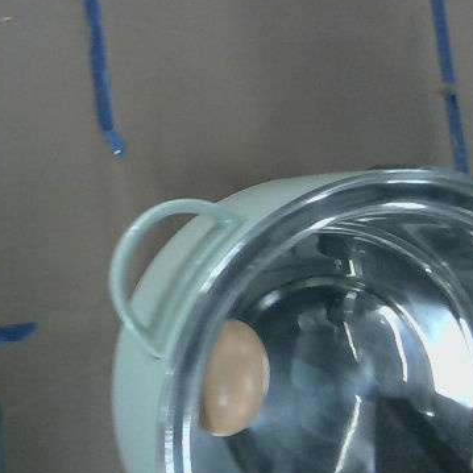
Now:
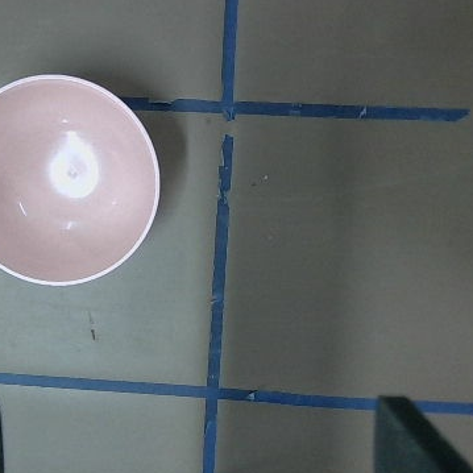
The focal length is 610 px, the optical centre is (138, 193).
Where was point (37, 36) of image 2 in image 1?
out of view
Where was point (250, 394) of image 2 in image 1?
out of view
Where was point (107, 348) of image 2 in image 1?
out of view
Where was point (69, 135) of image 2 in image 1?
out of view
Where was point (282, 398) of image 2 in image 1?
out of view
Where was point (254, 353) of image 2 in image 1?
out of view
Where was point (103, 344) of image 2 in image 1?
out of view
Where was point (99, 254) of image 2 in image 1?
out of view
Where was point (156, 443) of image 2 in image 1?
out of view
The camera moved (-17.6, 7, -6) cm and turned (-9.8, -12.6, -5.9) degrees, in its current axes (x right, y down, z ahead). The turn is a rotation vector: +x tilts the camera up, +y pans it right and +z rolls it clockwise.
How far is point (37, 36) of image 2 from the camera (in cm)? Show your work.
Same point in image 1: out of view, so can't triangulate
Estimated depth ≈ 48.6 cm
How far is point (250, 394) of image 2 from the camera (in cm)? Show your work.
Same point in image 1: out of view, so can't triangulate
Estimated depth ≈ 50.8 cm
